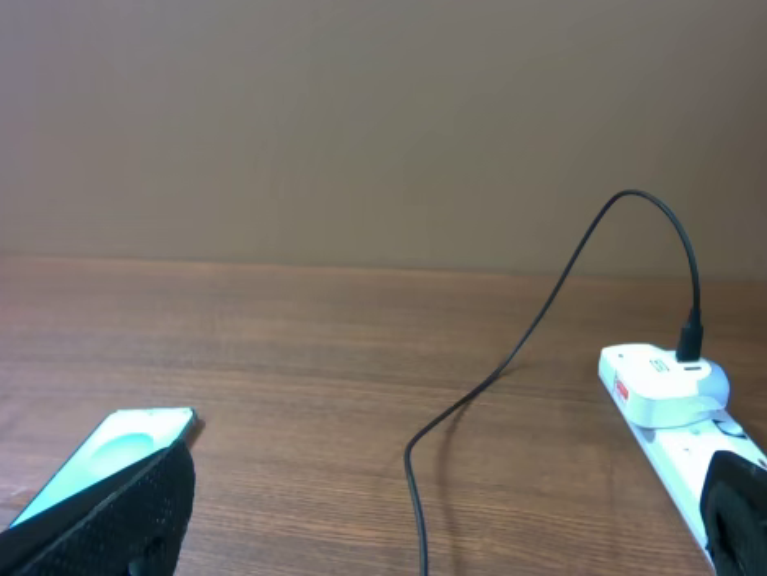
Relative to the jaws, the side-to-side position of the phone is 219mm left.
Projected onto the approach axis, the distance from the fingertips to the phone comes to 216mm.
